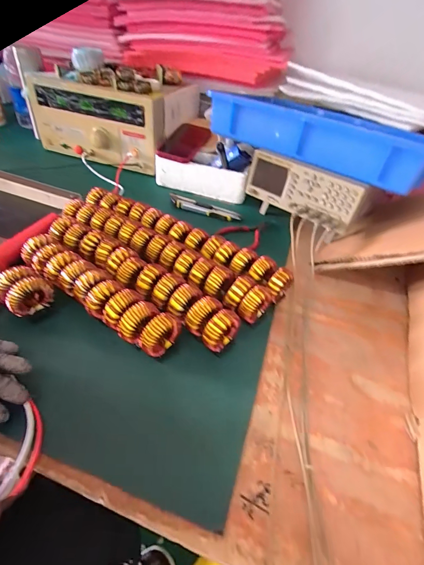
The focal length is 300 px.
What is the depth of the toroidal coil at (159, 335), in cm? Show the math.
Edges: (174, 318), (143, 351)
True span: about 5.3 cm
Apparent span = sqrt((174 - 143)^2 + (351 - 318)^2) = 45 px
Distance from the camera = focal length * true span / apparent span = 300 * 5.3 / 45 = 35.3 cm
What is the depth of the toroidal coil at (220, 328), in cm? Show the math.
Edges: (236, 314), (205, 346)
True span: about 5.3 cm
Apparent span = sqrt((236 - 205)^2 + (346 - 314)^2) = 45 px
Distance from the camera = focal length * true span / apparent span = 300 * 5.3 / 45 = 35.3 cm
